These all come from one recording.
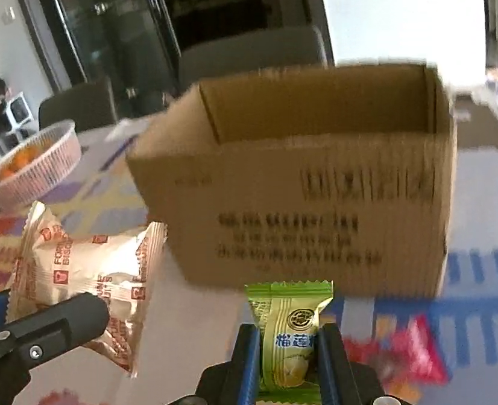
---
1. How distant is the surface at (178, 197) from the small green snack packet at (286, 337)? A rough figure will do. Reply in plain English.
The estimated distance from the surface at (178, 197) to the small green snack packet at (286, 337) is 186 millimeters.
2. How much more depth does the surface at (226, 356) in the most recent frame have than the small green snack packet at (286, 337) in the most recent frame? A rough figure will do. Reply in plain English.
The front-to-back separation from the small green snack packet at (286, 337) in the most recent frame back to the surface at (226, 356) in the most recent frame is 177 millimeters.
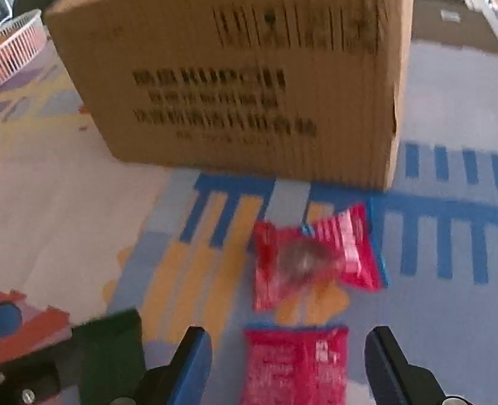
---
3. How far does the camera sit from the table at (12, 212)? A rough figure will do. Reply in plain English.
In this image, the depth of the table at (12, 212) is roughly 315 millimeters.
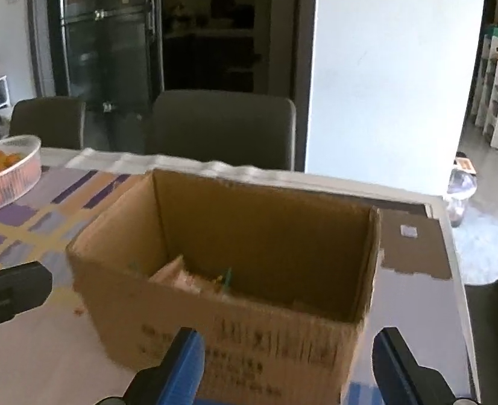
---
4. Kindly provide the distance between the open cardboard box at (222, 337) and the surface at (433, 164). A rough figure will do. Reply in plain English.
The estimated distance from the surface at (433, 164) to the open cardboard box at (222, 337) is 1334 millimeters.
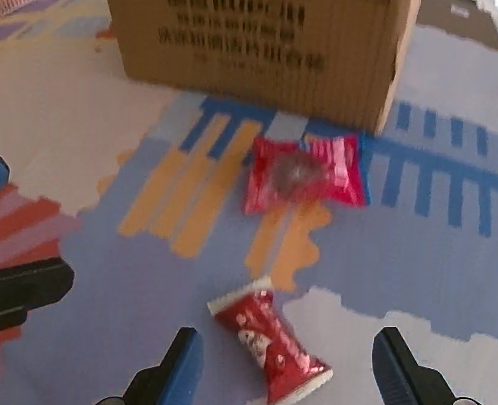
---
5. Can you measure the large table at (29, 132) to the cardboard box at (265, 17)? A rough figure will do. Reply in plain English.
From the large table at (29, 132) to the cardboard box at (265, 17) it is 232 millimeters.
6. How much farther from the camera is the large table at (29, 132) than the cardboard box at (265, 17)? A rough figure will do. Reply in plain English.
The difference in camera distance, the large table at (29, 132) minus the cardboard box at (265, 17), is 80 millimeters.
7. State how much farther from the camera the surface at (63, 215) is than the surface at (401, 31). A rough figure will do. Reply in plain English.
Relative to the camera, the surface at (63, 215) is deeper than the surface at (401, 31) by 51 millimeters.
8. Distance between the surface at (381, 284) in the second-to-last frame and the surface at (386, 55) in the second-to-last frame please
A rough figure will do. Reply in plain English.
As the crow flies, the surface at (381, 284) in the second-to-last frame to the surface at (386, 55) in the second-to-last frame is 1038 millimeters.
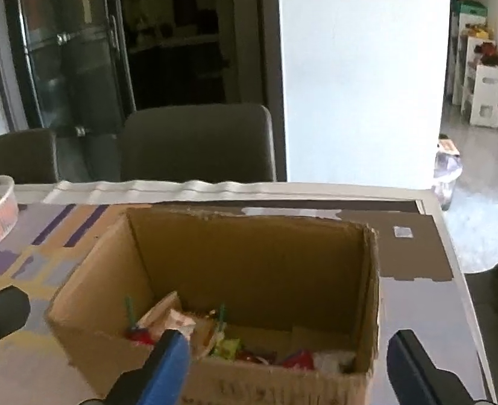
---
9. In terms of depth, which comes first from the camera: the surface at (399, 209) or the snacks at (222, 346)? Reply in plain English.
Looking at the surface at (399, 209) and the snacks at (222, 346), the camera sits closer to the snacks at (222, 346).
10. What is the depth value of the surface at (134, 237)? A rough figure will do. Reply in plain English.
The surface at (134, 237) is at a depth of 360 millimeters.
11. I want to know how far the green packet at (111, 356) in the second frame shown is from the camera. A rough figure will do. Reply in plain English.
The range from the camera to the green packet at (111, 356) in the second frame shown is 194 millimeters.
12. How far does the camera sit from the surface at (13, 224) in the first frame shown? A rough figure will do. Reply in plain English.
The distance between the lens and the surface at (13, 224) in the first frame shown is 612 millimeters.
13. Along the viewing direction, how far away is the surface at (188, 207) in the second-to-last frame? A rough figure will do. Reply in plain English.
The image puts the surface at (188, 207) in the second-to-last frame at a depth of 232 millimeters.
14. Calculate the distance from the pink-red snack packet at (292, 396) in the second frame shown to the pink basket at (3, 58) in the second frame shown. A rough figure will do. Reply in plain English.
A straight line from the pink-red snack packet at (292, 396) in the second frame shown to the pink basket at (3, 58) in the second frame shown would be 725 millimeters long.
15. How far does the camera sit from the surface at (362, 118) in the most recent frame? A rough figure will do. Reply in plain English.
The camera sees the surface at (362, 118) in the most recent frame at a depth of 1315 millimeters.
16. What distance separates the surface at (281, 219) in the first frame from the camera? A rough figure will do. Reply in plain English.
From where the picture was taken, the surface at (281, 219) in the first frame is about 254 millimeters away.
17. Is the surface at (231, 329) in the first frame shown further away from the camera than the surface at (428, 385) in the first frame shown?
yep
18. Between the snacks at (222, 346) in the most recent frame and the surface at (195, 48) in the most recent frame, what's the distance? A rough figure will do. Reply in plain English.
The direct distance between the snacks at (222, 346) in the most recent frame and the surface at (195, 48) in the most recent frame works out to 3309 millimeters.
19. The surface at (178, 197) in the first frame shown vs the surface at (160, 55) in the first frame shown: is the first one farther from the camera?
nope
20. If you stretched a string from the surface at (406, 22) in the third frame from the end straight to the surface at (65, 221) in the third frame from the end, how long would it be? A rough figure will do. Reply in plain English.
The vector from the surface at (406, 22) in the third frame from the end to the surface at (65, 221) in the third frame from the end has a length of 1202 millimeters.
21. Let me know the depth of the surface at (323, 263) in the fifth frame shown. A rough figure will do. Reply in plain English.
Relative to the camera, the surface at (323, 263) in the fifth frame shown sits at a depth of 314 millimeters.
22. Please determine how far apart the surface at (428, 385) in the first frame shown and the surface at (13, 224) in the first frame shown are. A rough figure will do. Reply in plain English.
The surface at (428, 385) in the first frame shown and the surface at (13, 224) in the first frame shown sit about 708 millimeters from each other.
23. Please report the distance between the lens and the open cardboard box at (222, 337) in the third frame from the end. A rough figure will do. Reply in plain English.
The estimated depth of the open cardboard box at (222, 337) in the third frame from the end from the camera is 240 millimeters.
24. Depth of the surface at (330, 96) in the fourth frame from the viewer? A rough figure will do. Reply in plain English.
Measured from the camera, the surface at (330, 96) in the fourth frame is 246 millimeters away.
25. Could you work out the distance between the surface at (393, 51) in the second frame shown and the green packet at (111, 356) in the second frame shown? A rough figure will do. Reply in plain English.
The vector from the surface at (393, 51) in the second frame shown to the green packet at (111, 356) in the second frame shown has a length of 221 millimeters.
